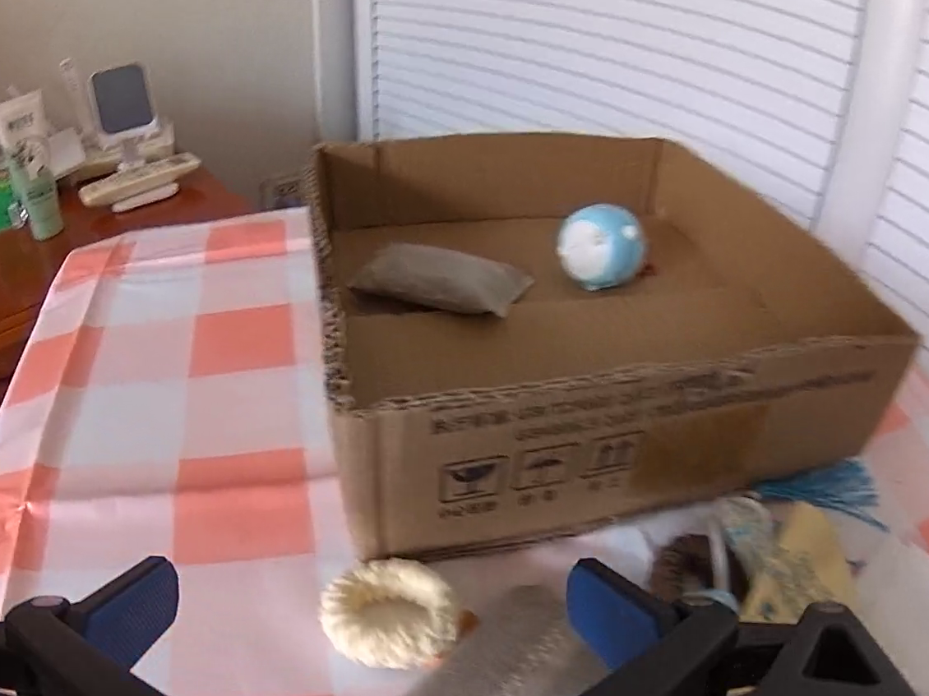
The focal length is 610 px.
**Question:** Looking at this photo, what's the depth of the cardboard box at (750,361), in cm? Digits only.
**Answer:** 17

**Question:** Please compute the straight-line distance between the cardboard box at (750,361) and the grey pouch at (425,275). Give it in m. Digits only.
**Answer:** 0.16

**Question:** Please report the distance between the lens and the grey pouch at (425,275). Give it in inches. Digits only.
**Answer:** 12

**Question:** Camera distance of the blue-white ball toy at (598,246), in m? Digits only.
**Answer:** 0.29

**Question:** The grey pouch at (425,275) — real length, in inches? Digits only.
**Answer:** 3

